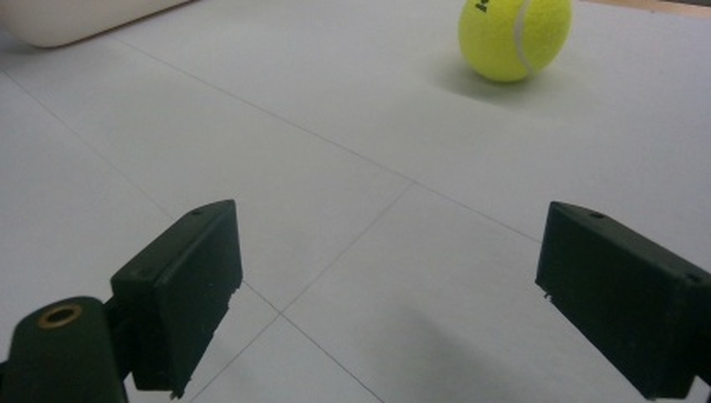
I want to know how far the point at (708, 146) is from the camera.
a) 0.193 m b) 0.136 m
a)
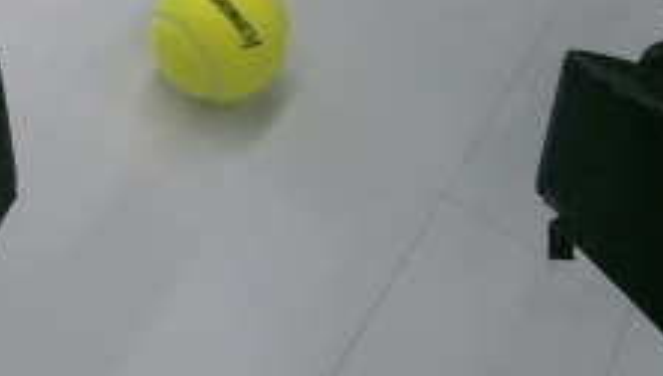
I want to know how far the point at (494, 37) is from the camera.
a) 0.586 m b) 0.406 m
b)
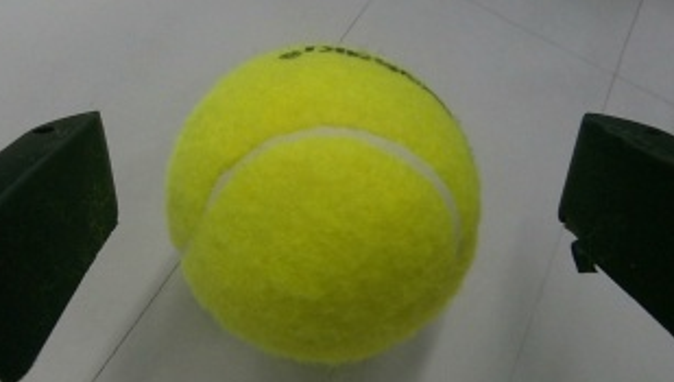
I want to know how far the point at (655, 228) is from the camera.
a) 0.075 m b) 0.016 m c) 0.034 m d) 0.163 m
a)
